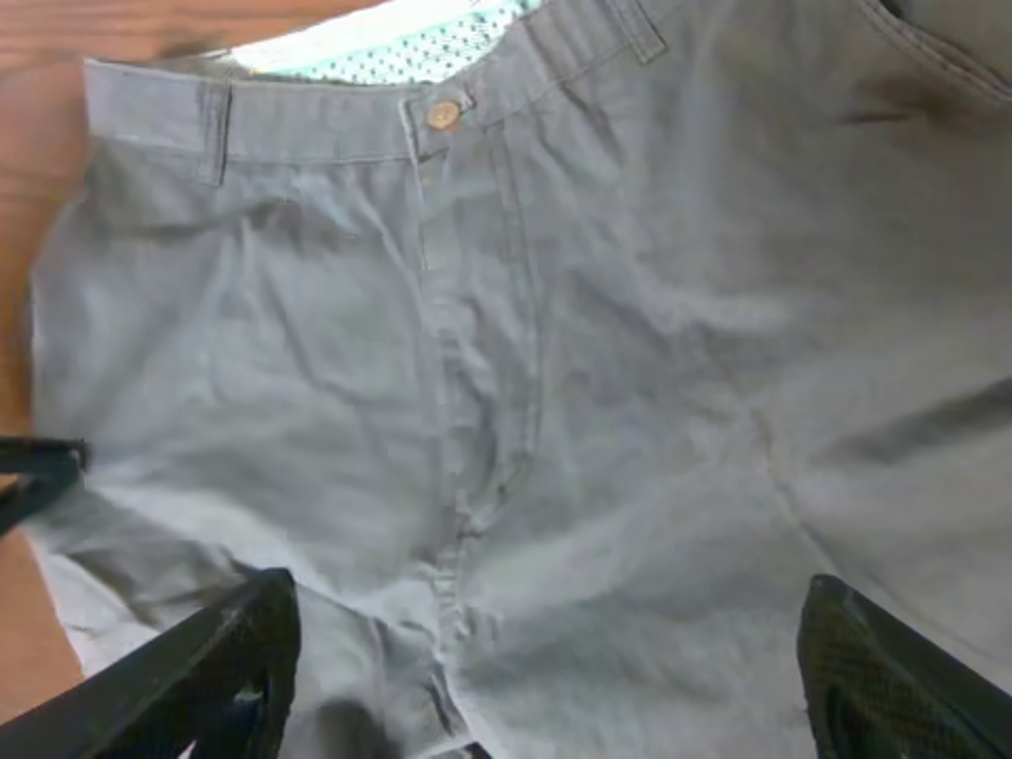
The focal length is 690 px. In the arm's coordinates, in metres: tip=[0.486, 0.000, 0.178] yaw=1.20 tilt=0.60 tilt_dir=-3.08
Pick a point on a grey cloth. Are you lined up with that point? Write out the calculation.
Grey cloth: pixel (755, 319)
Where the gripper would land, going straight down: (680, 513)
Offset right in the image ≈ 0.031 m
Offset up in the image ≈ 0.075 m
Image right, in the arm's axes = (cos(yaw), sin(yaw)) = (cos(1.20), sin(1.20)) = (0.362, 0.932)
Image up, in the arm's axes = (-sin(yaw), cos(yaw)) = (-0.932, 0.362)
Move = offset right × image right + offset up × image up = 0.031 × (0.362, 0.932) + 0.075 × (-0.932, 0.362) = (-0.059, 0.056) m
Target = tip + move = (0.486, 0.000) + (-0.059, 0.056) = (0.427, 0.056) m
Length of the move = √((-0.059)² + 0.056²) = 0.081 m
Lined up (within 0.02 m)? 0.081 ≥ 0.02, so no
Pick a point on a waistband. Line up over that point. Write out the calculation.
Waistband: pixel (222, 117)
Where the gripper would land, going straight down: (680, 513)
Offset right in the image ≈ -0.225 m
Offset up in the image ≈ 0.193 m
Image right, in the arm's axes = (cos(yaw), sin(yaw)) = (cos(1.20), sin(1.20)) = (0.362, 0.932)
Image up, in the arm's axes = (-sin(yaw), cos(yaw)) = (-0.932, 0.362)
Move = offset right × image right + offset up × image up = -0.225 × (0.362, 0.932) + 0.193 × (-0.932, 0.362) = (-0.261, -0.140) m
Target = tip + move = (0.486, 0.000) + (-0.261, -0.140) = (0.225, -0.140) m
Length of the move = √((-0.261)² + (-0.140)²) = 0.296 m
Lined up to begin with (within 0.02 m)? 0.296 ≥ 0.02, so no
